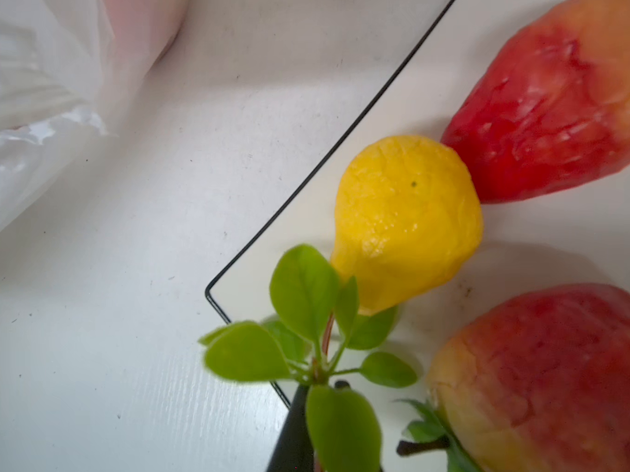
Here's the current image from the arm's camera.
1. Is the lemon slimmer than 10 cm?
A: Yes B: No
A
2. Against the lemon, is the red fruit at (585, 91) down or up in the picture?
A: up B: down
A
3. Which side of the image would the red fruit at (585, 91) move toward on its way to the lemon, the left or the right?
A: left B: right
A
